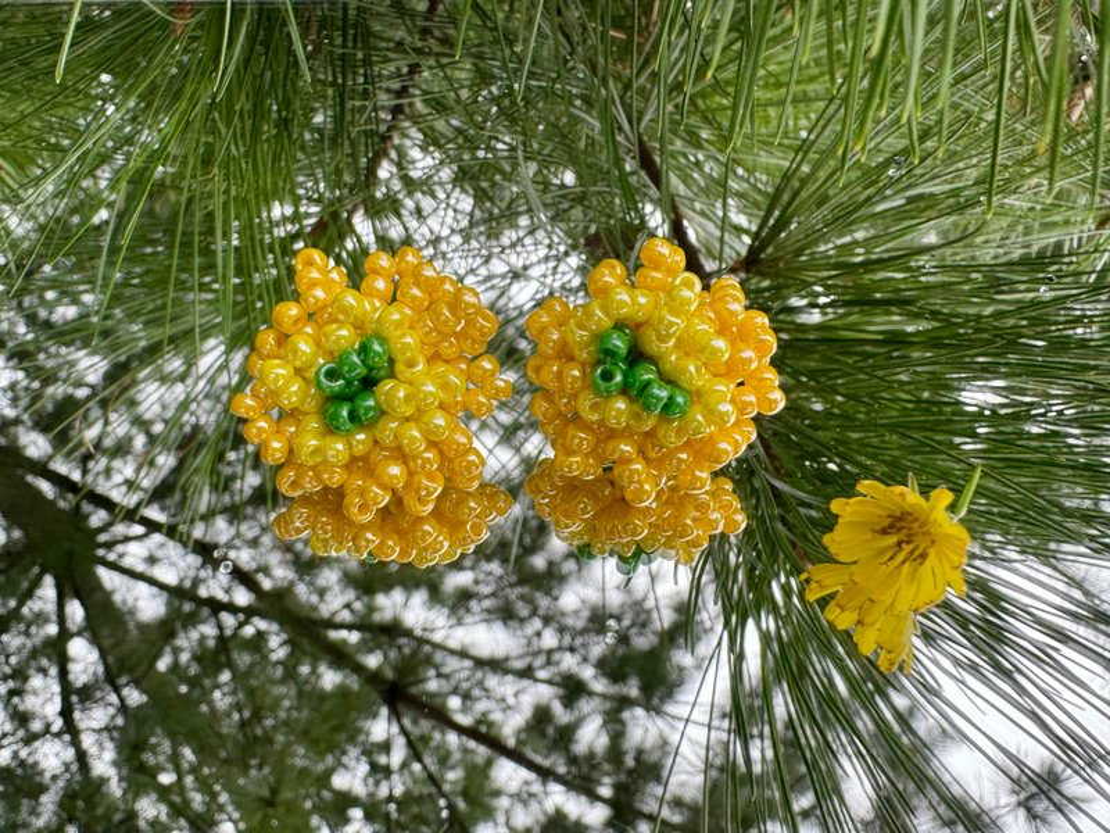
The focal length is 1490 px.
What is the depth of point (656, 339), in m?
0.12
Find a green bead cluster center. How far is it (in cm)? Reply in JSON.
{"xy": [634, 375], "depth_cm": 12.3}
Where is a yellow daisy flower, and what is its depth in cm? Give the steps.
Pixel: (888, 565)
Endpoints: (860, 651), (915, 490)
Apparent span = sqrt((915 - 860)**2 + (651 - 490)**2) = 170 px
Actual span ~ 1.3 cm
Depth = focal length * actual span / apparent span = 1490 * 1.3 / 170 = 11.4 cm
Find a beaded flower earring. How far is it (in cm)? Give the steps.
Pixel: (647, 407)
Endpoints: (619, 568), (675, 246)
Apparent span = sqrt((675 - 619)**2 + (568 - 246)**2) = 327 px
Actual span ~ 2.8 cm
Depth = focal length * actual span / apparent span = 1490 * 2.8 / 327 = 12.8 cm
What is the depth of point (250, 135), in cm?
15.1
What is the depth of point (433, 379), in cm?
12.8
